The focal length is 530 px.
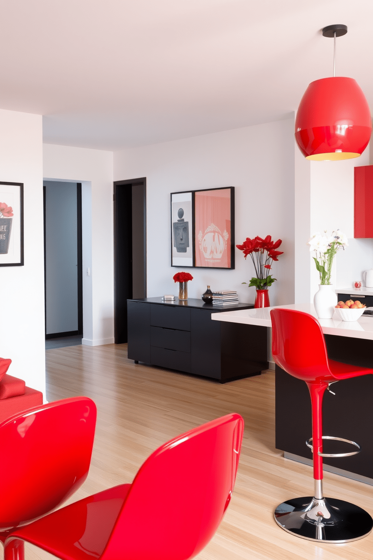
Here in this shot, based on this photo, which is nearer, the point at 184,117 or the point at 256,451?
the point at 256,451

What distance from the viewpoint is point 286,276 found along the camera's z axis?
5543 millimetres

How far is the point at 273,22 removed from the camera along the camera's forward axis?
9.71 feet

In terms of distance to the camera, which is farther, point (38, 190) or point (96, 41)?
point (38, 190)

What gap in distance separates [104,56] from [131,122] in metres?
1.99

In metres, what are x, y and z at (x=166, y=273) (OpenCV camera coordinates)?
(-0.26, -0.08, 6.89)

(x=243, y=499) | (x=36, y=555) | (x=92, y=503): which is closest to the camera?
(x=92, y=503)

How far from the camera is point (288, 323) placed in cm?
254

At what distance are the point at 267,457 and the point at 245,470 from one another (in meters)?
0.25

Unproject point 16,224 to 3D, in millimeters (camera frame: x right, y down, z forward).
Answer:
(-1562, -512, 4898)

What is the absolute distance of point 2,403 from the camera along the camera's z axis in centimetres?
284

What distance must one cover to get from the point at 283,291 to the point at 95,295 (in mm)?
2930

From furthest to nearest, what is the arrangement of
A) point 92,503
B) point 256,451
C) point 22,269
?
1. point 22,269
2. point 256,451
3. point 92,503

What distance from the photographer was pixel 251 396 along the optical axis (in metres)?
4.84

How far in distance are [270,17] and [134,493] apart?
8.62 ft

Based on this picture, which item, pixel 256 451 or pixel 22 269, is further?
pixel 22 269

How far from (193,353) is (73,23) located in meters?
3.48

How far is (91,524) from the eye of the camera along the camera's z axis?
4.89 feet

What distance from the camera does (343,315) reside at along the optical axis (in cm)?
291

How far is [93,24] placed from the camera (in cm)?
298

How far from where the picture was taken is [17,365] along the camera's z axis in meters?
4.95

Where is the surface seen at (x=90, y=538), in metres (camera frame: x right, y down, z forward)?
(-0.26, 0.69, 1.42)

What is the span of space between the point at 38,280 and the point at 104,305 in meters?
2.51
